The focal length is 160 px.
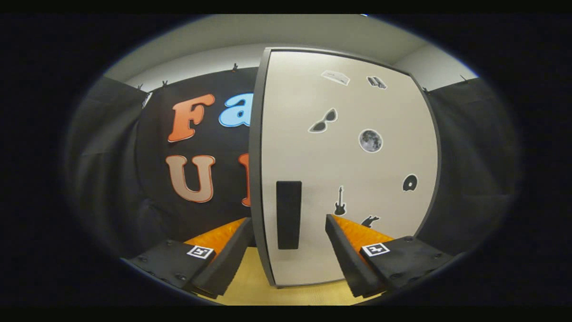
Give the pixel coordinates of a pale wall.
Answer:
(285,36)

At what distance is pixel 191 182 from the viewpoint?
756 millimetres

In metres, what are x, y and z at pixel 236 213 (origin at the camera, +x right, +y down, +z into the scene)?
(-0.268, 0.320, 0.761)

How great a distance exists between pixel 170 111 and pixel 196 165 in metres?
0.49

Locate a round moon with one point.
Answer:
[370,141]

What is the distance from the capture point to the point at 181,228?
0.75 meters

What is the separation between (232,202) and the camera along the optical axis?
0.76m

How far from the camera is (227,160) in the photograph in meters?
0.77

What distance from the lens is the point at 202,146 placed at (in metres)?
0.76

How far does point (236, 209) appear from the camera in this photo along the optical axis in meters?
0.76

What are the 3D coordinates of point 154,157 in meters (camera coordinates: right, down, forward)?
(-0.848, -0.037, 0.743)

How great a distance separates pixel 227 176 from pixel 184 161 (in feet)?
0.94

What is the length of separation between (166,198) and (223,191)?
17.60 inches

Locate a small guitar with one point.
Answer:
(339, 205)

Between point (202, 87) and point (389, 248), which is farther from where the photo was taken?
point (202, 87)

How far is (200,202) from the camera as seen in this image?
757 millimetres

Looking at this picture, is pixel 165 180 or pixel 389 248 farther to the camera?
pixel 165 180

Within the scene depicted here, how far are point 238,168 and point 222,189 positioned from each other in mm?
152

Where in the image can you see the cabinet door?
(351,179)

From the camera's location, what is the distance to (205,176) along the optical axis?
2.477 feet

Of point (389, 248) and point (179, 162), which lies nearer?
point (389, 248)

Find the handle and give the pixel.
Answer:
[289, 215]
